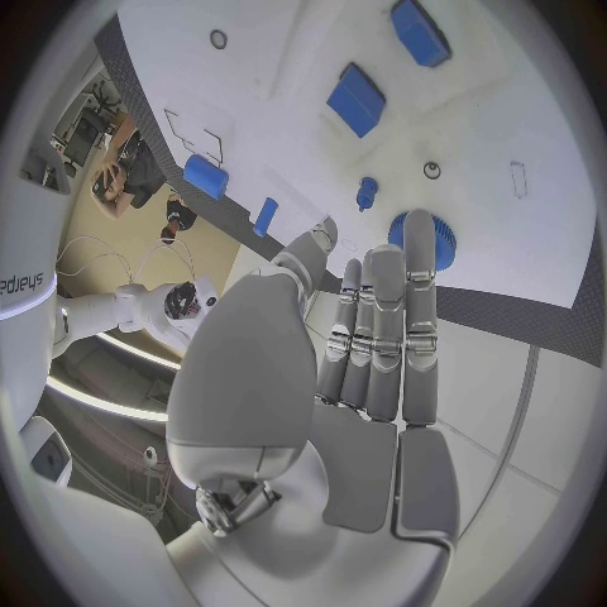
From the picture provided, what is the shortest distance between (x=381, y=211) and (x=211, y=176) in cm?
21.5

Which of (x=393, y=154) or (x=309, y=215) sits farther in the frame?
(x=309, y=215)

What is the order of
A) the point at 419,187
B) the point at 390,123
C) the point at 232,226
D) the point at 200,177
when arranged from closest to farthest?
the point at 390,123 < the point at 419,187 < the point at 200,177 < the point at 232,226

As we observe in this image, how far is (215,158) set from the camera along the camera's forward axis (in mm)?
144

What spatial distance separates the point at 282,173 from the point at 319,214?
53mm

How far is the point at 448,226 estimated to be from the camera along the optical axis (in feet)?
0.32

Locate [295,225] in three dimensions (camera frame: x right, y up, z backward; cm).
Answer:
(-1.5, 8.6, -22.3)

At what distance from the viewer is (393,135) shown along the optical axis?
0.07 m

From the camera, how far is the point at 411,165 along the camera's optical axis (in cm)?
7.9

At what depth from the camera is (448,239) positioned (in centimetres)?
9.6

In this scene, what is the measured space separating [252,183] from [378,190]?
0.16 meters

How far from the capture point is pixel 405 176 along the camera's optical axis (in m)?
0.09

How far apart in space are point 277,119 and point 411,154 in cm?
9.3

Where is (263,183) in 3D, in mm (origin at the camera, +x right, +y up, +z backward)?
(-47, 107, -169)

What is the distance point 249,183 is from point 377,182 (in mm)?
170

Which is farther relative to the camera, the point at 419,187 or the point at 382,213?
the point at 382,213

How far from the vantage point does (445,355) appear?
0.66 m

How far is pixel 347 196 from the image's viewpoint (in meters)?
0.14

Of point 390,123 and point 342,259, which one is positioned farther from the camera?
point 342,259

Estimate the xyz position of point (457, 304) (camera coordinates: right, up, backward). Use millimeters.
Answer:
(225, 1, -199)

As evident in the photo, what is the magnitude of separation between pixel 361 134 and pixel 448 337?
91.9 cm

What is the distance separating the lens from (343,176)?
0.12 metres

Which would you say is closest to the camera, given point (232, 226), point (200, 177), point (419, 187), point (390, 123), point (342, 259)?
point (390, 123)
